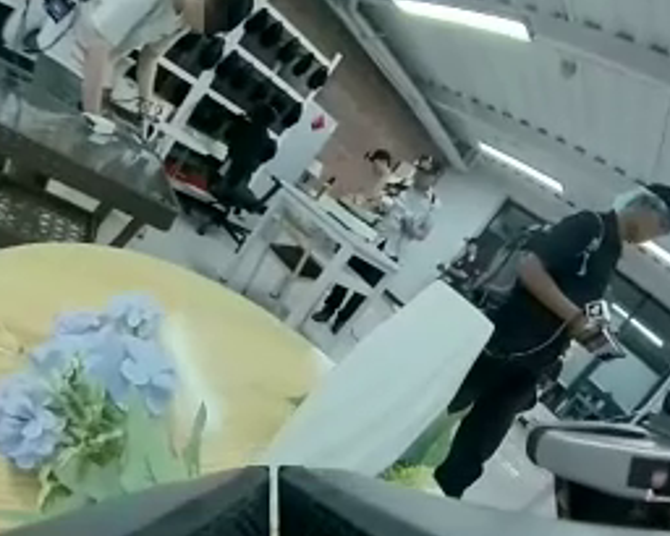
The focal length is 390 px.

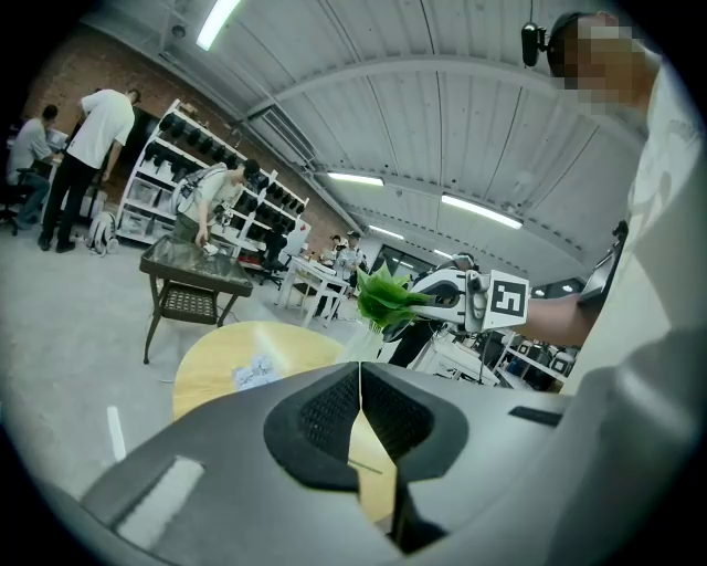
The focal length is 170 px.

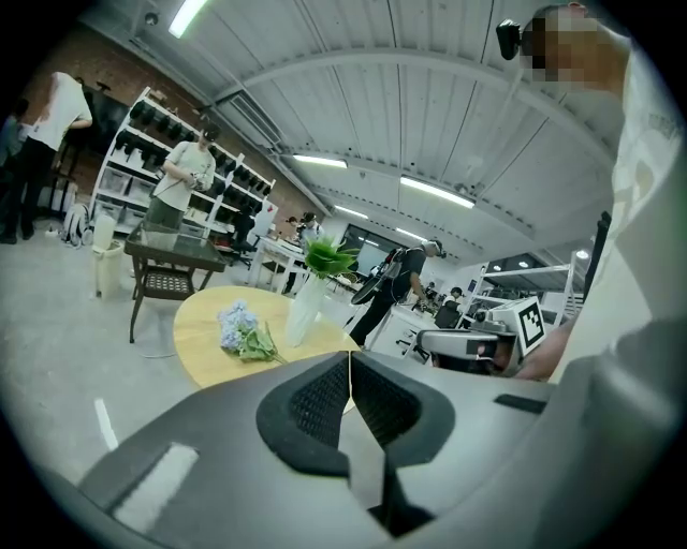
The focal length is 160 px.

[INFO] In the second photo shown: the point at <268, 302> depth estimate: 2.36 m.
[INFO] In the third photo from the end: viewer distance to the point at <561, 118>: 3.66 m.
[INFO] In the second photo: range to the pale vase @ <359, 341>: 0.30 m.
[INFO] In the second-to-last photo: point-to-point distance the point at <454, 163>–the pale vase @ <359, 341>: 2.59 m.
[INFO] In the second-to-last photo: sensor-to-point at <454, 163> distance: 1.78 m.
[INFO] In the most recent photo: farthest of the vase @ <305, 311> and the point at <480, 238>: The point at <480, 238>.
